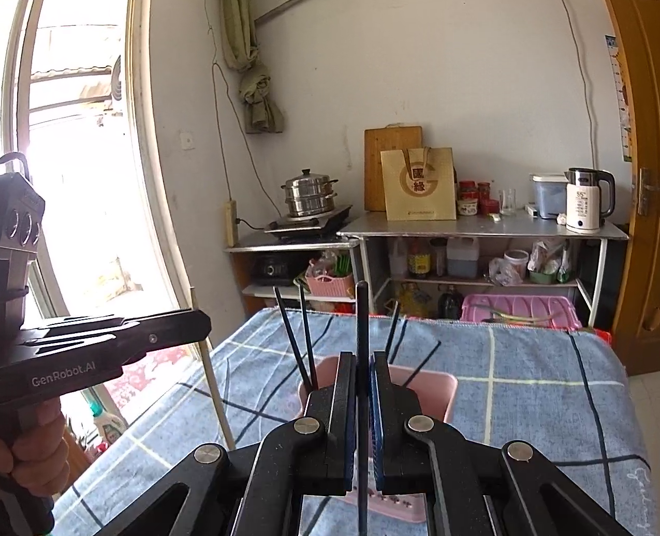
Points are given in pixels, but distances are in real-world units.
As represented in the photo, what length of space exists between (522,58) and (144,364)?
110.12 inches

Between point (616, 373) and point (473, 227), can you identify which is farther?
point (473, 227)

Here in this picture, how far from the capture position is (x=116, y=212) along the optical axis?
10.563ft

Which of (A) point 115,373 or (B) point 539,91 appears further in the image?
(B) point 539,91

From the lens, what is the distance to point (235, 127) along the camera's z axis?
1578 mm

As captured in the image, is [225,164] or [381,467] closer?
[381,467]

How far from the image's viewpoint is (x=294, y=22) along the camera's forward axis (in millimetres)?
1471

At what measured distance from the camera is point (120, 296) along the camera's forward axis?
3443mm

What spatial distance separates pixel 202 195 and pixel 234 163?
0.28m

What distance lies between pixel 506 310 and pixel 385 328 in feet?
2.99

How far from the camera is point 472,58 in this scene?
1189 millimetres

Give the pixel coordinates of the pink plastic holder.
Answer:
(433, 390)

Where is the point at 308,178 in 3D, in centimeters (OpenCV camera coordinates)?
(-10.7, -42.1, 146.7)

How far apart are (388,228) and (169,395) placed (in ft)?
3.40

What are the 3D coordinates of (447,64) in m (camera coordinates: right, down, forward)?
(0.549, -1.015, 1.258)

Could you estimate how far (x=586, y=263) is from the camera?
1124 mm

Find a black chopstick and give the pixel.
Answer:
[362, 400]

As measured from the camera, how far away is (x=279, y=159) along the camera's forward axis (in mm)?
1836

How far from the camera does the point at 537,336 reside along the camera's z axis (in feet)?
1.56
